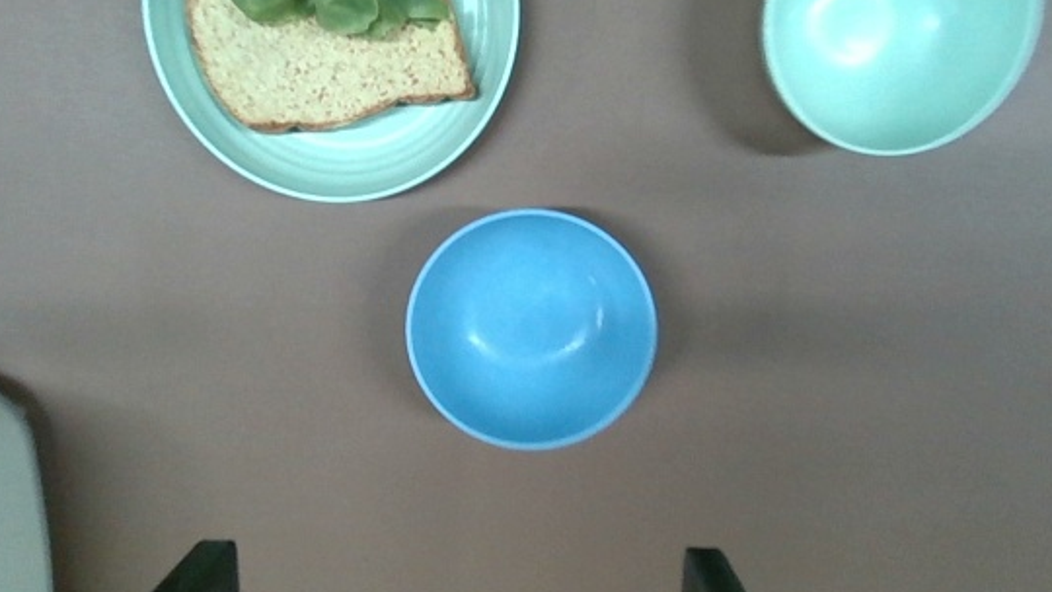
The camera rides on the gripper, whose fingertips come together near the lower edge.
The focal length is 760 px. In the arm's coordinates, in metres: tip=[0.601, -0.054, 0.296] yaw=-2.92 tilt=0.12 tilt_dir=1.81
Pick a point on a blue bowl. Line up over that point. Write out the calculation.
Blue bowl: at (532, 326)
Going straight down, the gripper lands at: (490, 307)
Gap right in the image ~ 0.025 m
Gap up in the image ~ -0.013 m
Image right, in the arm's axes = (cos(yaw), sin(yaw)) = (cos(-2.92), sin(-2.92)) = (-0.976, -0.220)
Image up, in the arm's axes = (-sin(yaw), cos(yaw)) = (0.220, -0.976)
Move = gap right * image right + gap up * image up = 0.025 * (-0.976, -0.220) + (-0.013) * (0.220, -0.976) = (-0.027, 0.007) m
Goal = tip + move = (0.601, -0.054) + (-0.027, 0.007) = (0.574, -0.047) m
Distance to move = sqrt((-0.027)**2 + 0.007**2) = 0.028 m
Lined up already (within 0.02 m)? 0.028 >= 0.02, so no
